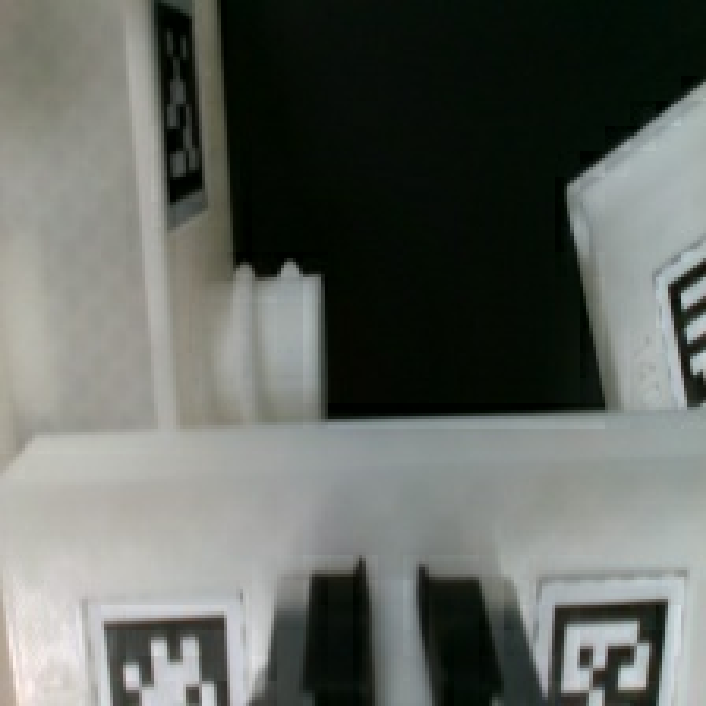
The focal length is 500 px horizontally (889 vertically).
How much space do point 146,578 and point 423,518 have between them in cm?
4.0

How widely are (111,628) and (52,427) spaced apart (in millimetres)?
79

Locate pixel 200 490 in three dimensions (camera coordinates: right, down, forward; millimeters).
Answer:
(-22, 11, 71)

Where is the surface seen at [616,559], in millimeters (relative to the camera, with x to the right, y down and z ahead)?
(37, 17, 73)

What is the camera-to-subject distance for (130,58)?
80mm

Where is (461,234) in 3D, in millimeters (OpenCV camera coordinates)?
(27, -16, 128)

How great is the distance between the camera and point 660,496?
7.2 cm

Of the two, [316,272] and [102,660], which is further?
[316,272]

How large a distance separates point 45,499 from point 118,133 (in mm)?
70

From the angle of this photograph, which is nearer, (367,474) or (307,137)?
(367,474)

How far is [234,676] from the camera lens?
74mm

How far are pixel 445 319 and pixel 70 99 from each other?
99 mm

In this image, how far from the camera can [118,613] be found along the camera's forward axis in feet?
0.238

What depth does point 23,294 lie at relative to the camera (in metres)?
0.130

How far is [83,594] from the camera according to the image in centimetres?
7.2

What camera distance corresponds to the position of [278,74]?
4.83 inches

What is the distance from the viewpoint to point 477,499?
71mm

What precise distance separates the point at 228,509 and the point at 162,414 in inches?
0.68

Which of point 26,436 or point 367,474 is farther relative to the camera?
point 26,436

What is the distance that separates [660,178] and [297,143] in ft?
0.280

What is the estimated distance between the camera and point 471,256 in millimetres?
129
